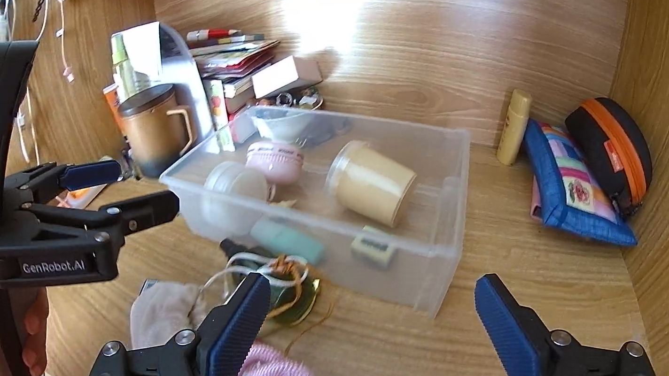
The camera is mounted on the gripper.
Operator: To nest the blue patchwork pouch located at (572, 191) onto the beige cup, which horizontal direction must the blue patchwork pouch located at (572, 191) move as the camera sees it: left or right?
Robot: Left
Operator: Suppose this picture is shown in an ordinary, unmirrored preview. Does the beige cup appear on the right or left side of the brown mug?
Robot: Right
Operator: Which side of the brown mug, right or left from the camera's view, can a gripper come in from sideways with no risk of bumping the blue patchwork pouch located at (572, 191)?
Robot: Left
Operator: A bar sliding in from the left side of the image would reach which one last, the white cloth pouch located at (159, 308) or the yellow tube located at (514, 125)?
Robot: The yellow tube
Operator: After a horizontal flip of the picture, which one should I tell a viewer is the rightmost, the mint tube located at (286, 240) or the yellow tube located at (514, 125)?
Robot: The mint tube
